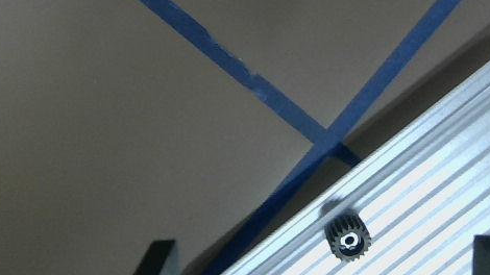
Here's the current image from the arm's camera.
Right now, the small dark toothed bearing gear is 0.096 metres from the gripper tips.
